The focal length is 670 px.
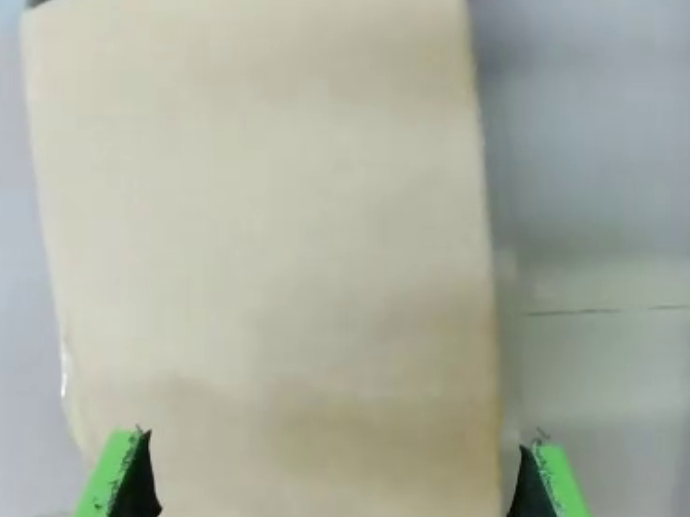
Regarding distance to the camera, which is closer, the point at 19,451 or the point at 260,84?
the point at 260,84

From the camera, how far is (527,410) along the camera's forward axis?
25.5 centimetres

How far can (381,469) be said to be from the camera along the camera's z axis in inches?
5.93

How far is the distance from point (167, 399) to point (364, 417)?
5.4 cm

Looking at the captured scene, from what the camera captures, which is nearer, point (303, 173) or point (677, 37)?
point (303, 173)

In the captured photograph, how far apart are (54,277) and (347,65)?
10.1 centimetres

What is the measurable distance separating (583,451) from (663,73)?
149 millimetres

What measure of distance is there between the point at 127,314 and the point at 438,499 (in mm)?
92

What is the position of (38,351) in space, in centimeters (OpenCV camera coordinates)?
(-15.5, 4.6, 31.5)

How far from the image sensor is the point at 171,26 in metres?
0.154

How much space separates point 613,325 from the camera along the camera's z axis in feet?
0.797

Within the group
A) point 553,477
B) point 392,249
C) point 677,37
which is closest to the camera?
point 553,477

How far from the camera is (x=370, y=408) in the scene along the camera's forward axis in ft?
0.491

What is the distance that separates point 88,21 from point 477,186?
10.8 cm

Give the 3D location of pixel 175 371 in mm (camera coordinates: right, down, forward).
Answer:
(-43, 29, 167)

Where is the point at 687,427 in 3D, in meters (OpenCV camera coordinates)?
(0.138, 0.065, 0.240)

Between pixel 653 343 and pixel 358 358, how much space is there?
0.483 ft

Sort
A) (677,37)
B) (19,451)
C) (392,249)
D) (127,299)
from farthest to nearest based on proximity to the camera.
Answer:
1. (19,451)
2. (677,37)
3. (127,299)
4. (392,249)

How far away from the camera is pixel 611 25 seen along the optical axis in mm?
228

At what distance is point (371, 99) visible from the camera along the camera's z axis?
14.1 centimetres

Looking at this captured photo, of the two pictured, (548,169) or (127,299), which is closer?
(127,299)

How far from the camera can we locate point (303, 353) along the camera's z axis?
153 millimetres

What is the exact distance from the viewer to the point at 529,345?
9.90 inches
